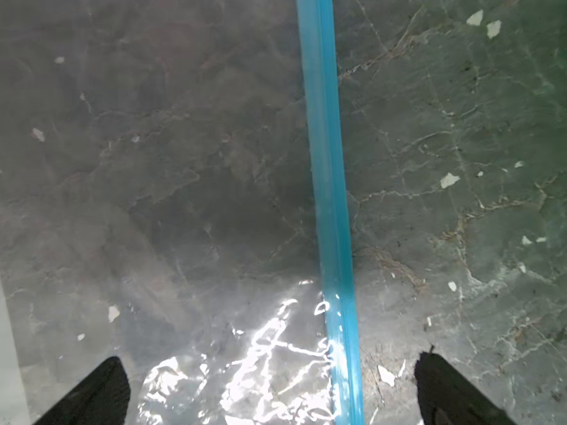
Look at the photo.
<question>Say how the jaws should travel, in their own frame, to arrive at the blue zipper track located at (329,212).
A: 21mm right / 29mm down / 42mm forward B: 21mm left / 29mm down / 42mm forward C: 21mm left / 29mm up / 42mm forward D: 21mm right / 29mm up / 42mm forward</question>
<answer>D: 21mm right / 29mm up / 42mm forward</answer>
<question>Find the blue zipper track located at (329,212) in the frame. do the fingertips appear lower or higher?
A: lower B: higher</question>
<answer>A: lower</answer>
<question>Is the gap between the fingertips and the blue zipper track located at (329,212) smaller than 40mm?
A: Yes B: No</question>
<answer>B: No</answer>
